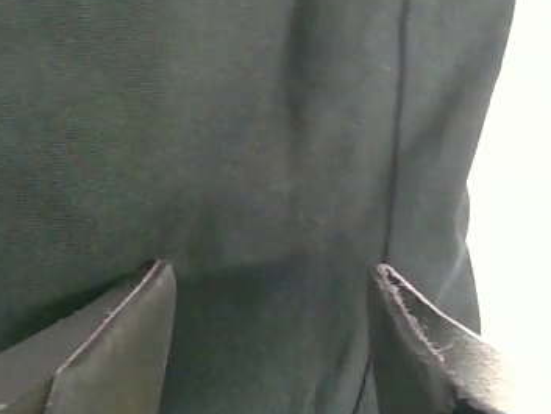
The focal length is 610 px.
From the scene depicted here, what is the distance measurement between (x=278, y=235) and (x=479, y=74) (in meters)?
0.081

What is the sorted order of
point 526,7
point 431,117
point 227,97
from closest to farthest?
point 227,97, point 431,117, point 526,7

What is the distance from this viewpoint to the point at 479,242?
0.720 feet

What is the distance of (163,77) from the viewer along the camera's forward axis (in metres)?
0.127

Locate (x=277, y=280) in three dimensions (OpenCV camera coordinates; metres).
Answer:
(0.000, 0.018, 0.152)

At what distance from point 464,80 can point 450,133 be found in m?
0.016

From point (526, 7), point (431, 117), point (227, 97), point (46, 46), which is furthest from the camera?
point (526, 7)

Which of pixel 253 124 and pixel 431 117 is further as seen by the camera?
pixel 431 117

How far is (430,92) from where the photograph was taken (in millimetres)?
169

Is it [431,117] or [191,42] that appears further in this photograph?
[431,117]

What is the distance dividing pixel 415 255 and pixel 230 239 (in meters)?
0.060

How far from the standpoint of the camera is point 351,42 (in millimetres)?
155

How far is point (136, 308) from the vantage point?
0.112 meters

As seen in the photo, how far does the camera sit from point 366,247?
166 millimetres

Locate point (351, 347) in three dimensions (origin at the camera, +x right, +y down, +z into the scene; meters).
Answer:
(0.021, 0.038, 0.167)

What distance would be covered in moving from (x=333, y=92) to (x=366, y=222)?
3.6 cm

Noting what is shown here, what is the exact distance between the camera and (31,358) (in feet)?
0.292

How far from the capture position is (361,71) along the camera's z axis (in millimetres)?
156

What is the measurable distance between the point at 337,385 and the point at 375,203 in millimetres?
49

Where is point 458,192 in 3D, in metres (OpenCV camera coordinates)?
(0.055, -0.004, 0.180)

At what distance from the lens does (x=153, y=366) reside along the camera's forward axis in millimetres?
123

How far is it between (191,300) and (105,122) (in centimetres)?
4.6

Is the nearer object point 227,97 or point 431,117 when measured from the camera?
point 227,97
